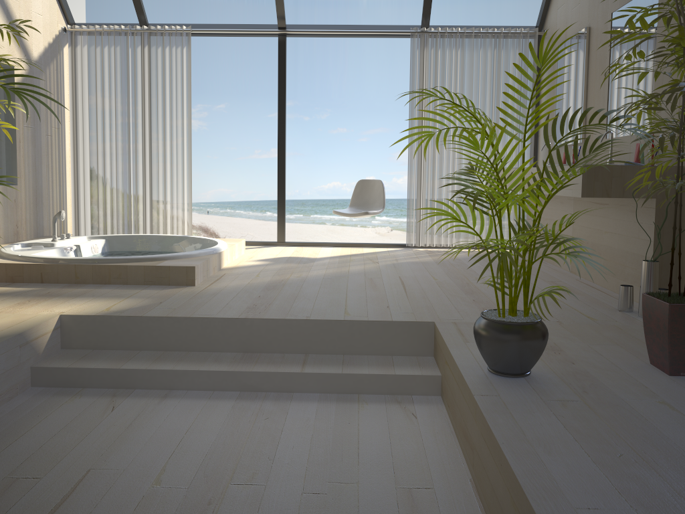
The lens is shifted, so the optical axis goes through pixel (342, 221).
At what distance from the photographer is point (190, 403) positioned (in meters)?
2.49

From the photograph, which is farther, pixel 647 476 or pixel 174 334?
pixel 174 334

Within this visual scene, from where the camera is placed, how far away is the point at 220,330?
9.48 feet

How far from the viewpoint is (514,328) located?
2004 mm

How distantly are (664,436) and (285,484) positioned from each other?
1105 mm

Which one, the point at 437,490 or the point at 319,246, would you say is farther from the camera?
the point at 319,246

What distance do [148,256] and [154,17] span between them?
12478mm

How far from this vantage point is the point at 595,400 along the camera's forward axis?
1867 millimetres

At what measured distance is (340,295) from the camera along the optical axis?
3471 mm

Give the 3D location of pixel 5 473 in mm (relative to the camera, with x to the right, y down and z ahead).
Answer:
(-1075, 804, 1890)

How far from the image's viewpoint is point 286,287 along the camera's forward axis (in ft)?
12.1

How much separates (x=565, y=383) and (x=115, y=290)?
261cm

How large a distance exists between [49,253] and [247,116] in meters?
11.8

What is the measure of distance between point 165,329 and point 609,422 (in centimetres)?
202

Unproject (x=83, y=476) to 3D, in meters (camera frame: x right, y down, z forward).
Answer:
(-0.82, 0.81, 1.87)

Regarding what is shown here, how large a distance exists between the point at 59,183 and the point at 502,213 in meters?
4.63

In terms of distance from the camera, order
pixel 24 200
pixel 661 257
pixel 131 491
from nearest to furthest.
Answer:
pixel 131 491 < pixel 661 257 < pixel 24 200

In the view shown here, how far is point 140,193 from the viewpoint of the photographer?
18.9 feet

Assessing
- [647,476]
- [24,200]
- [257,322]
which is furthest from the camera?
[24,200]

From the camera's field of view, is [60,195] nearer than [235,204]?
Yes

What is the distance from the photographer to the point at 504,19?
595 inches

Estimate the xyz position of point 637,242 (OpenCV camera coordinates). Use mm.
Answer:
(1684, 121, 3376)

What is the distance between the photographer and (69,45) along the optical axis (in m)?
5.66
